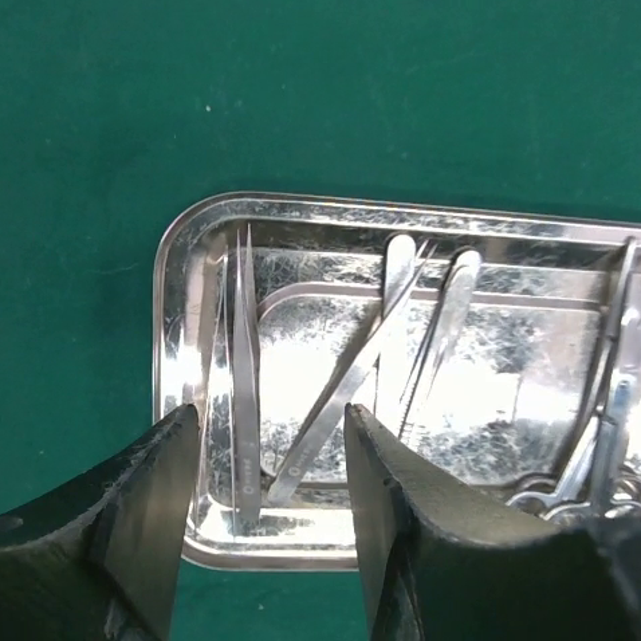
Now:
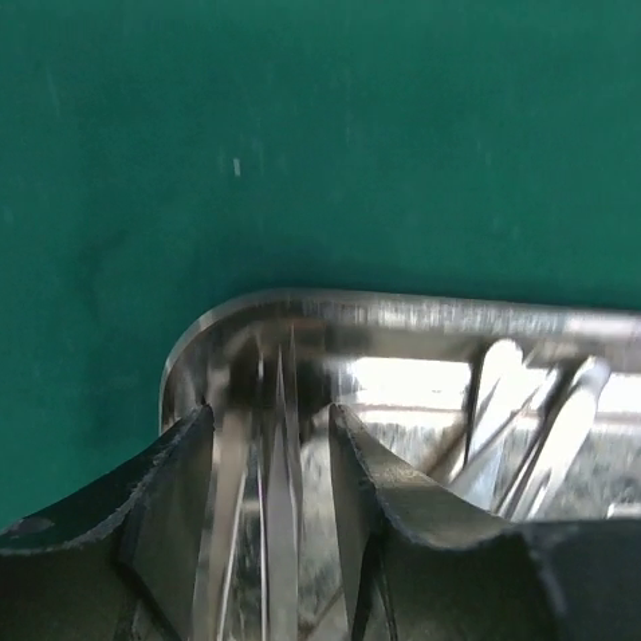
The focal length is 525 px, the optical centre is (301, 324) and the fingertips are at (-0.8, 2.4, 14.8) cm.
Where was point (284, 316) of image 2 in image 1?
[243, 215]
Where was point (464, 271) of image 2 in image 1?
[369, 184]
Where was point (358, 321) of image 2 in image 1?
[295, 220]
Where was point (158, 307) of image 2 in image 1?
[153, 207]
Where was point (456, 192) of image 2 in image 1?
[360, 126]
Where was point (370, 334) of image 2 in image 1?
[305, 230]
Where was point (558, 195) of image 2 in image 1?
[431, 129]
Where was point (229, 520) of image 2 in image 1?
[204, 387]
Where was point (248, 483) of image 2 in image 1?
[219, 350]
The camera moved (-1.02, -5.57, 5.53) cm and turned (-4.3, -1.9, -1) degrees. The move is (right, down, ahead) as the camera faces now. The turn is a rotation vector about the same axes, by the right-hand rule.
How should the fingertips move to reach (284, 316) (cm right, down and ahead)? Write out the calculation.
Same point in image 1: (243, 215)
Lens distortion: small
With the camera's turn undone = (243, 215) rotated by (4.3, 1.9, 1) degrees = (262, 173)
Disparity in y = 173 - 316 = -143 px
Pixels from centre = 173 - 324 = -151 px
Depth = (focal length * move down - pixels from centre * move ahead) / disparity = (525 * (-5.57) - (-151) * 5.53) / (-143) = (-2924.25 - (-835.03)) / (-143) = -2089.22 / (-143) = 14.6 cm
Right of the camera = (x - centre x) * depth / focal length = (284 - 301) * 14.6 / 525 = -0.5 cm
Down from the camera = (y - centre y) * depth / focal length = (316 - 324) * 14.6 / 525 = -0.2 cm
Offset = (right, down, depth) - fingertips = (-0.5, -0.2, 14.6) - (-0.8, 2.4, 14.8) = (0.3, -2.6, -0.2) cm
Between the fingers? no
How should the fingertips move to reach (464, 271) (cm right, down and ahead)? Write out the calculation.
Same point in image 1: (369, 184)
Lens distortion: small
With the camera's turn undone = (369, 184) rotated by (4.3, 1.9, 1) degrees = (391, 141)
Disparity in y = 141 - 271 = -130 px
Pixels from centre = 141 - 324 = -183 px
Depth = (focal length * move down - pixels from centre * move ahead) / disparity = (525 * (-5.57) - (-183) * 5.53) / (-130) = (-2924.25 - (-1011.99)) / (-130) = -1912.26 / (-130) = 14.7 cm
Right of the camera = (x - centre x) * depth / focal length = (464 - 301) * 14.7 / 525 = 4.6 cm
Down from the camera = (y - centre y) * depth / focal length = (271 - 324) * 14.7 / 525 = -1.5 cm
Offset = (right, down, depth) - fingertips = (4.6, -1.5, 14.7) - (-0.8, 2.4, 14.8) = (5.4, -3.9, -0.1) cm
Between the fingers? no
